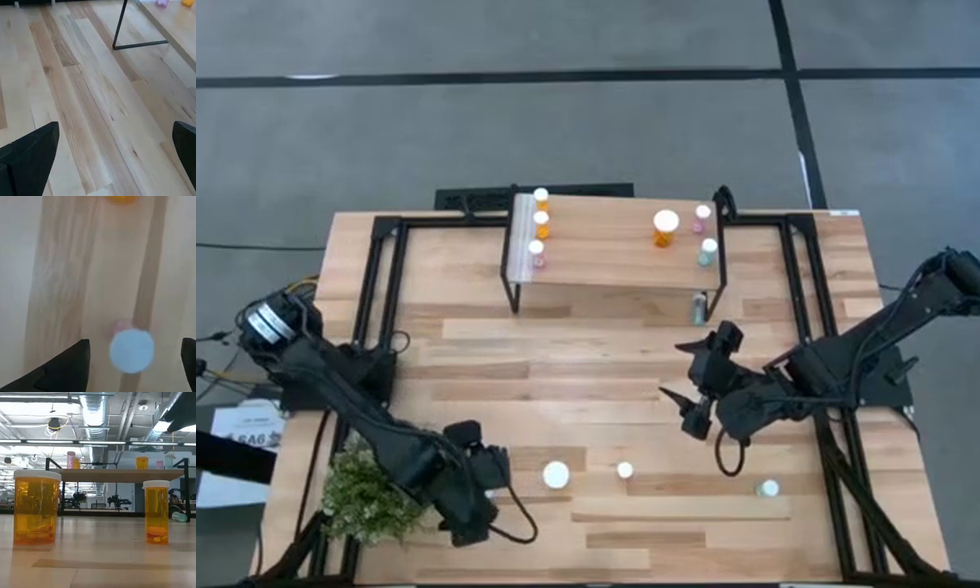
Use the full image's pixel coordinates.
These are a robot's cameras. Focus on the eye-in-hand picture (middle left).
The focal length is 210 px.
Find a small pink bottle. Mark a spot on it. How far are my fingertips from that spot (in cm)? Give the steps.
Where the fingertips would meet: pixel (136, 348), depth ≈ 11.0 cm
Small pink bottle: pixel (132, 349), depth ≈ 12.7 cm
Forward = object depth - fingertip depth = 12.7 - 11.0 = 1.7 cm
Right of the fingertips ≈ -0.1 cm
Down from the fingertips ≈ 0.3 cm
Distance = sqrt(forward^2 + right^2 + down^2) = sqrt(1.7^2 + (-0.1)^2 + 0.3^2) = 1.7 cm
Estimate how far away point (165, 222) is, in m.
0.181
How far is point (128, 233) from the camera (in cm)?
18.0
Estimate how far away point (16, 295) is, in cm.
18.0
